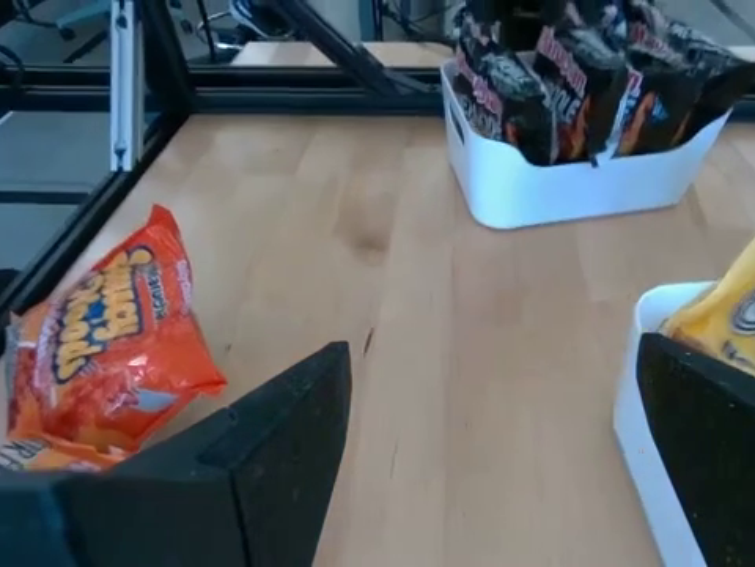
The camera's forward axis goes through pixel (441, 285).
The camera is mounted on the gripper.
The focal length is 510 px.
The dark packet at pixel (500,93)'s position minus the fingertip position, in camera axes x right, y down, z forward, units of m: what is it?
(0.030, -0.142, 0.226)
